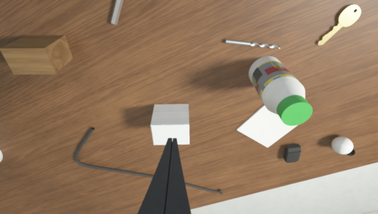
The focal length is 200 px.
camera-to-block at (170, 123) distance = 269 mm
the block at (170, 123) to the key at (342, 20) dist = 244 mm
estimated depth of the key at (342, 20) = 238 mm
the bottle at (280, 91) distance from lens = 209 mm
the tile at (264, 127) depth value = 337 mm
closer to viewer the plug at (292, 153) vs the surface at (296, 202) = The plug at (292, 153)
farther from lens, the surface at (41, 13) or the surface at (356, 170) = The surface at (356, 170)
